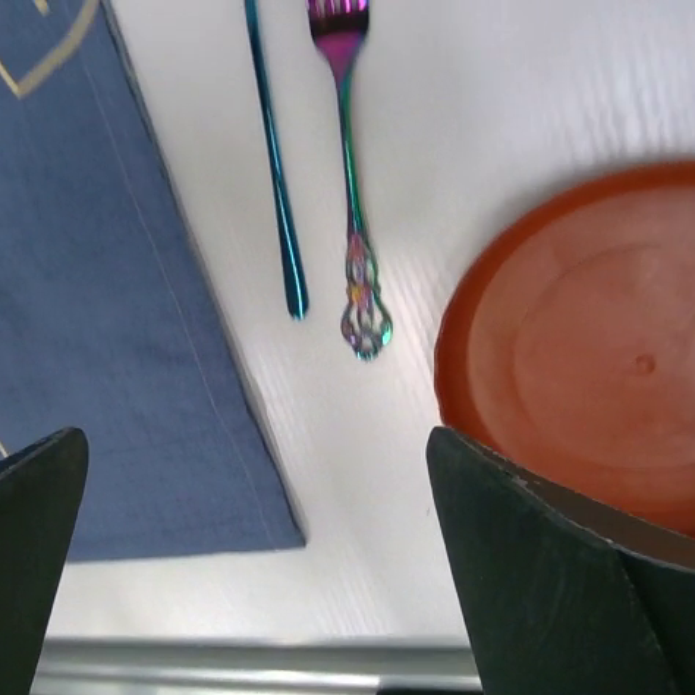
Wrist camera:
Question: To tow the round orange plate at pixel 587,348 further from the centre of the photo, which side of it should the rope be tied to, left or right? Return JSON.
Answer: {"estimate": "right"}

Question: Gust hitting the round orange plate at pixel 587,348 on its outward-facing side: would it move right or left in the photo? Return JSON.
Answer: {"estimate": "left"}

